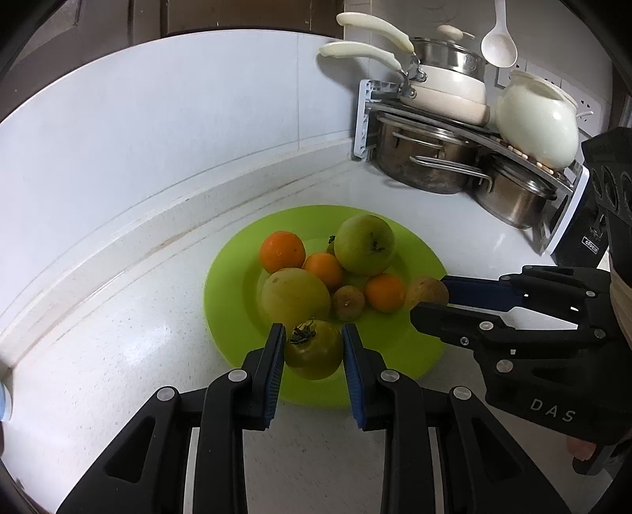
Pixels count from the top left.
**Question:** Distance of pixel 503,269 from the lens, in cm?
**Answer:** 24.3 cm

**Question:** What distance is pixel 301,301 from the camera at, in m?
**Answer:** 0.156 m

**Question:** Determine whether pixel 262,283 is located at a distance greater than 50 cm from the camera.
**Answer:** No

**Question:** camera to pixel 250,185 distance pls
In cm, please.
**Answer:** 31.8 cm

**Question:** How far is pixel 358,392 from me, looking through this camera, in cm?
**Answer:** 7.5 cm

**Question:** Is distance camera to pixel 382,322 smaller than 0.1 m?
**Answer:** No

